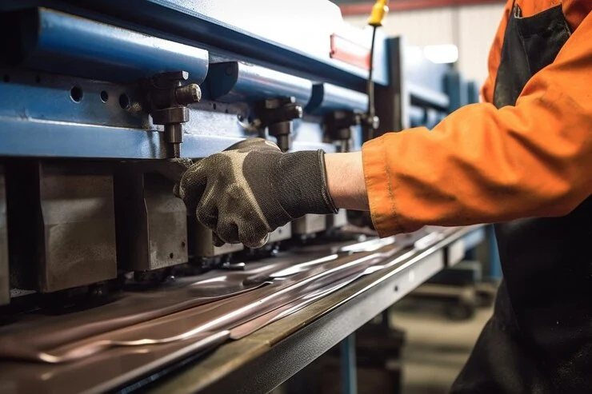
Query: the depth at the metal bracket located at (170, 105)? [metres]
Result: Relative to the camera, the metal bracket located at (170, 105) sits at a depth of 1.144 metres.
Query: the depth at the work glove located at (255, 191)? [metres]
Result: Relative to the camera, the work glove located at (255, 191) sits at a depth of 1.098 metres.
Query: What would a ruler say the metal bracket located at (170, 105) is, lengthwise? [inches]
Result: The estimated length of the metal bracket located at (170, 105) is 4.2 inches.
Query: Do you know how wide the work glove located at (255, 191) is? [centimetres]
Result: The width of the work glove located at (255, 191) is 12.9 centimetres.
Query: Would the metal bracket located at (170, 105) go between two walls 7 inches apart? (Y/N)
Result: Y
